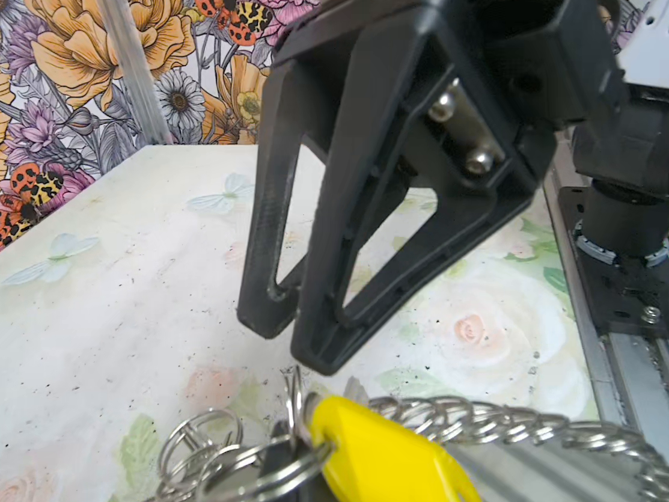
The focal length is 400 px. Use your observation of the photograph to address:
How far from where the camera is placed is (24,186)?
606mm

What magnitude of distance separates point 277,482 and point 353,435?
17 mm

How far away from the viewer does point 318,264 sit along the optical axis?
9.9 centimetres

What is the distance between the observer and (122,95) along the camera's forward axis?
778 mm

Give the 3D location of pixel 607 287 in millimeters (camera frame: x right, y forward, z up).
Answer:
(231, 373, -27)

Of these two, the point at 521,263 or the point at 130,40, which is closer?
the point at 521,263

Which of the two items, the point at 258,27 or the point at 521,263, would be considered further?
the point at 258,27

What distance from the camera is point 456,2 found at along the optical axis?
9.5cm

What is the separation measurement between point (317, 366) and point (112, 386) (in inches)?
12.80

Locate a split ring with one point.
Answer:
[269, 481]

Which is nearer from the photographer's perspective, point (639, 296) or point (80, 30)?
point (639, 296)

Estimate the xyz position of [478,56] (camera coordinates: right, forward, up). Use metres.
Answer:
(0.037, 0.106, 0.048)

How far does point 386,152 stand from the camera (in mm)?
98

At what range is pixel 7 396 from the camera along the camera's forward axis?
1.163ft

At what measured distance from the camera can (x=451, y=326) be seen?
36.8 cm

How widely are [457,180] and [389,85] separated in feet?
0.13

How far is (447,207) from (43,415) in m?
0.38

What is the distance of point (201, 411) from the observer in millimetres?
326

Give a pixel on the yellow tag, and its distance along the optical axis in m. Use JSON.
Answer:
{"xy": [397, 478], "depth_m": 0.083}
